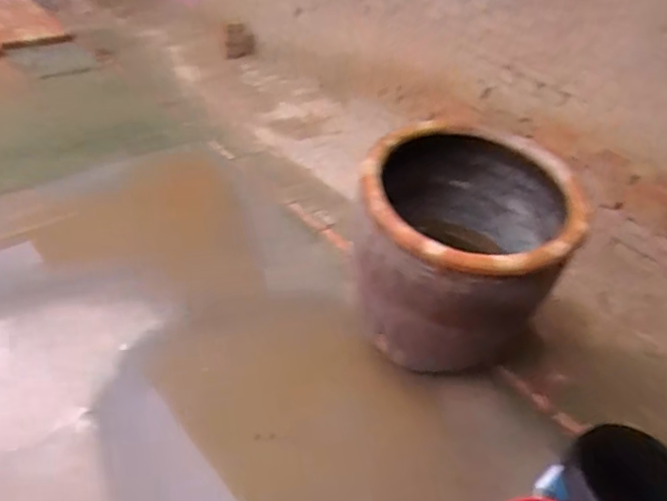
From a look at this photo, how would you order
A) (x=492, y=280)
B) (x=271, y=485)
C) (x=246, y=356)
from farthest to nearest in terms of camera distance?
1. (x=246, y=356)
2. (x=271, y=485)
3. (x=492, y=280)

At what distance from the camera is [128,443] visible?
1.578 meters

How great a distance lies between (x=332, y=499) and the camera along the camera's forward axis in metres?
1.667

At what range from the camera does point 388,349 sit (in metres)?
1.926

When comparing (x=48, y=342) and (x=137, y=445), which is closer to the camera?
(x=137, y=445)

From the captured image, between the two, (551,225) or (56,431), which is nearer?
(56,431)

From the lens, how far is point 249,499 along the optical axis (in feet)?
5.397

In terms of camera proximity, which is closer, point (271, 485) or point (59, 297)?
point (271, 485)

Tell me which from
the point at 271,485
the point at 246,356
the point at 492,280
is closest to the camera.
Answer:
the point at 492,280

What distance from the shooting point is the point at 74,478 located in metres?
1.469

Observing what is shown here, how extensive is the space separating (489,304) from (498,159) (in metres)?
0.584

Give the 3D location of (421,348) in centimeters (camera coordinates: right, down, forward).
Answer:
(28.7, 32.2, 182.5)

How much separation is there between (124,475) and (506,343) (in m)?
1.471

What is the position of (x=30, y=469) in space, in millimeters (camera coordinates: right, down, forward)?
(-841, 608, 1477)

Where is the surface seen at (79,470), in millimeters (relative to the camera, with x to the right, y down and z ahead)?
(-705, 612, 1485)

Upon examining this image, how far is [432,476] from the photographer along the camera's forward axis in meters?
1.695

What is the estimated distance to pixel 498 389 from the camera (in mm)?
1860

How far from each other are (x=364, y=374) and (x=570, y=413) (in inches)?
27.38

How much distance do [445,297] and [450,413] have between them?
554 mm

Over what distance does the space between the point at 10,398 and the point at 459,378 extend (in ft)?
4.727

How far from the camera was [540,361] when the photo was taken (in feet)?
7.079

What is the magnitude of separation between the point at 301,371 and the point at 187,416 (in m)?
0.414

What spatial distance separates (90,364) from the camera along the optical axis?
172.8 cm
